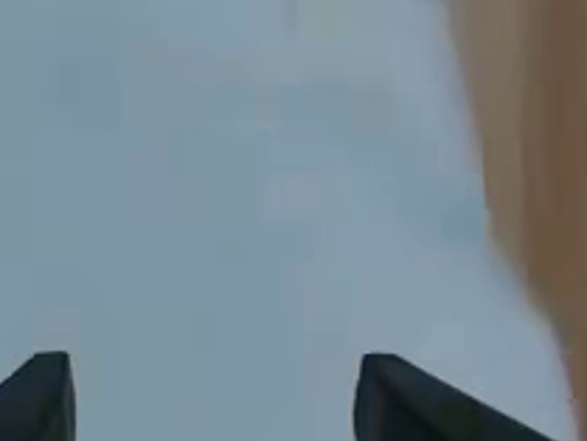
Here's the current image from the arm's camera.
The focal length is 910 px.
Which is closer to the camera if you compare the spot at pixel (543,419) and the spot at pixel (144,428)? Answer: the spot at pixel (144,428)
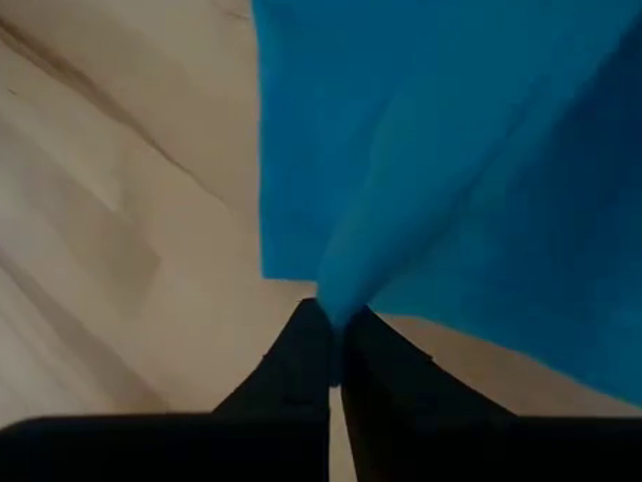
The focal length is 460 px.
Which is closer to the camera if you compare the spot at pixel (77,408) and the spot at pixel (204,185)? Answer: the spot at pixel (204,185)
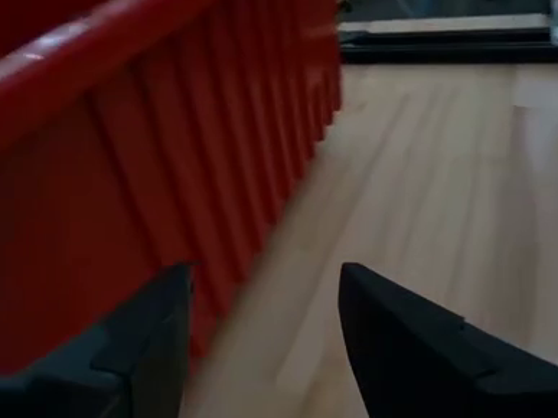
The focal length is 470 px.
Which is closer to the camera if you compare the spot at pixel (454,264) and the spot at pixel (195,389)? Answer: the spot at pixel (195,389)
